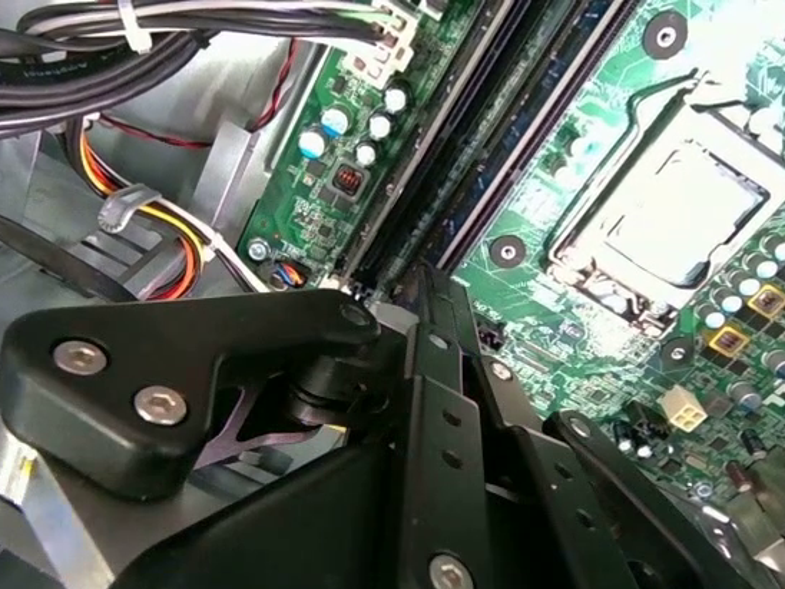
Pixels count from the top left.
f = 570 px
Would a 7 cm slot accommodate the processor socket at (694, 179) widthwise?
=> yes
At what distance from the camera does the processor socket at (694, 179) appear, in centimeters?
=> 17.1 cm
